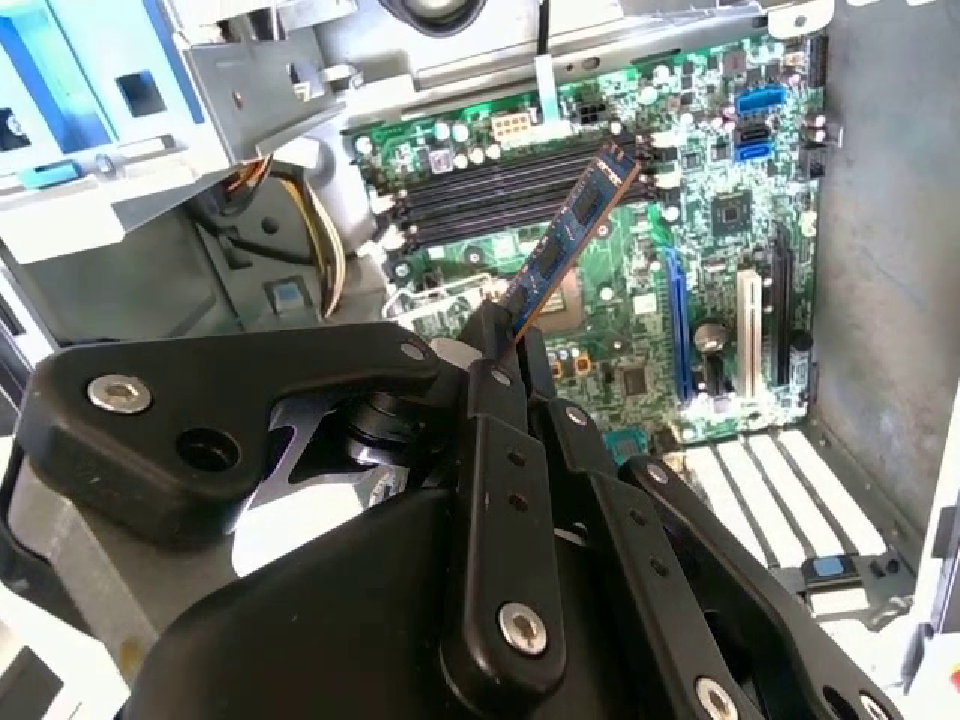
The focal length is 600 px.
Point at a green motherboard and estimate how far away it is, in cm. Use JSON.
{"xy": [695, 273], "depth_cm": 35.0}
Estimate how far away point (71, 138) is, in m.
0.173
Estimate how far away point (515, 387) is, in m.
0.122
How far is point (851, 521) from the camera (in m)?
0.330
